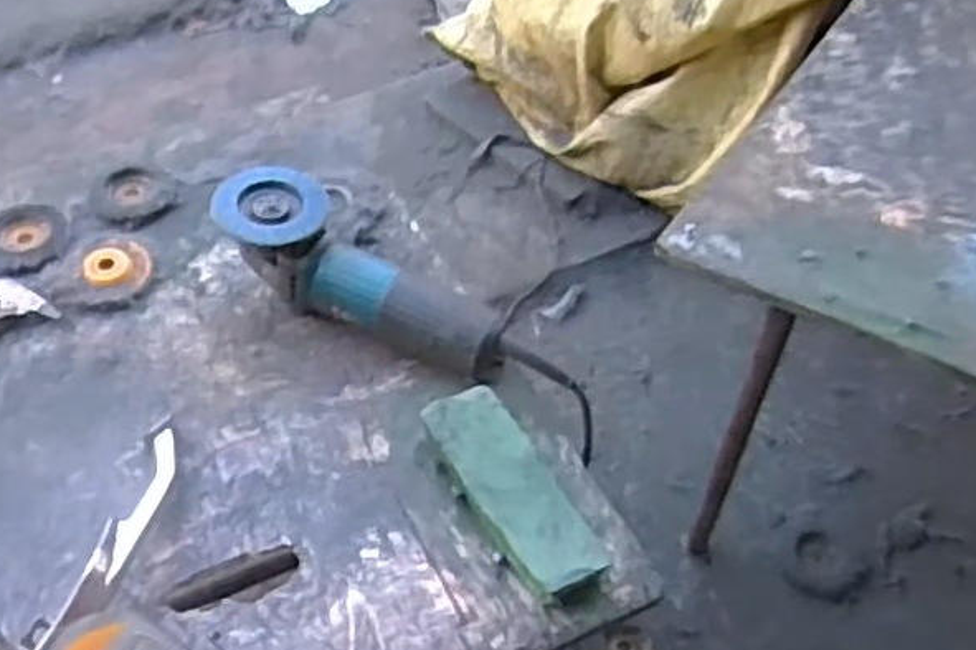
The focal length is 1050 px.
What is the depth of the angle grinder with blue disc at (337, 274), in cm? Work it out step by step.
Edge pixels: (222, 180), (484, 381)
True size ≈ 28.1 cm
Size in the image = √((484 - 222)² + (381 - 180)²) = 330 px
Depth = focal length · true size / size in the image = 1050 · 28.1 / 330 = 89.4 cm
